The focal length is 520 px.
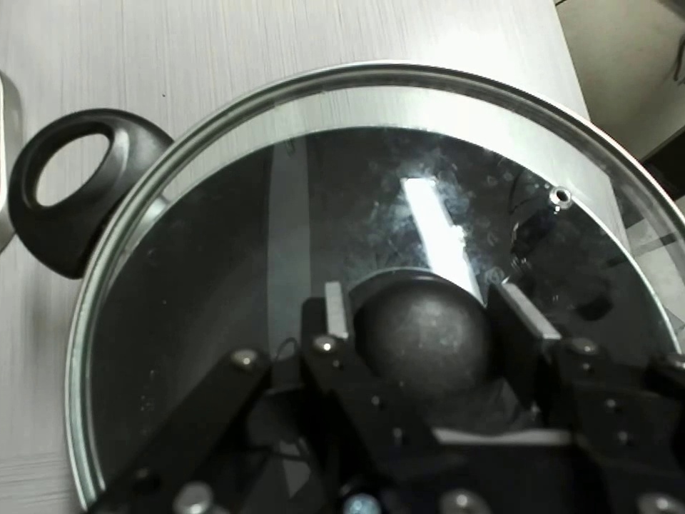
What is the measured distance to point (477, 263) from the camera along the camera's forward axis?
21.8cm

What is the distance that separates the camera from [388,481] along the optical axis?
0.264 feet

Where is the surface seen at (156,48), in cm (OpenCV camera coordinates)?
(-14.0, -15.7, 38.7)

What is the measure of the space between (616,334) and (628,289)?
0.02m

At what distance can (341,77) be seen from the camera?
236 mm

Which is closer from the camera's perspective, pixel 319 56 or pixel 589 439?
pixel 589 439

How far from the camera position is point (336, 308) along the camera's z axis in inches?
5.75

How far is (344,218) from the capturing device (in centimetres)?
22.3

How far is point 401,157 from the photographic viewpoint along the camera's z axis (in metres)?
0.23

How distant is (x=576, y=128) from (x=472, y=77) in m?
0.05

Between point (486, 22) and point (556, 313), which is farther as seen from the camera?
point (486, 22)

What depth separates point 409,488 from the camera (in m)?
0.07

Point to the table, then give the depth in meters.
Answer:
[220,43], 0.387 meters

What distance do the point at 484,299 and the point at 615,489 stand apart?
0.455 ft

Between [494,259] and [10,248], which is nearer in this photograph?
[494,259]

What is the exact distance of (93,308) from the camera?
204 millimetres

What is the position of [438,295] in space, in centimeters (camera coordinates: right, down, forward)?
(3.0, 1.2, 16.6)

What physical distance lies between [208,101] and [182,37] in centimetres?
6.0
